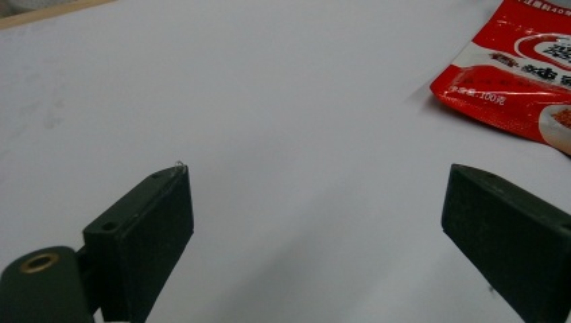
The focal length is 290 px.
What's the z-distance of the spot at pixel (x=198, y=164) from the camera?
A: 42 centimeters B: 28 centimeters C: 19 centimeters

C

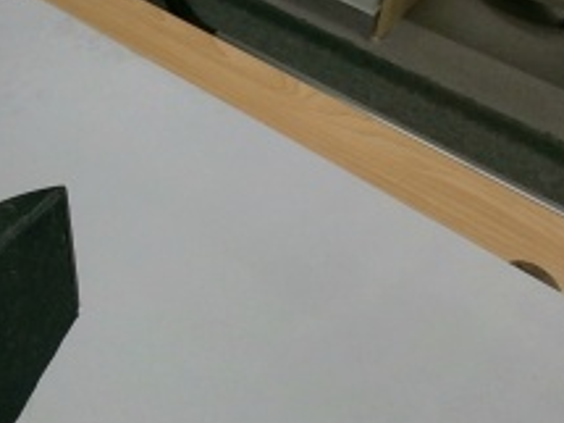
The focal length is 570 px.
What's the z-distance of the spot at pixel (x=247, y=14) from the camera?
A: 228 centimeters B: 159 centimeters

B

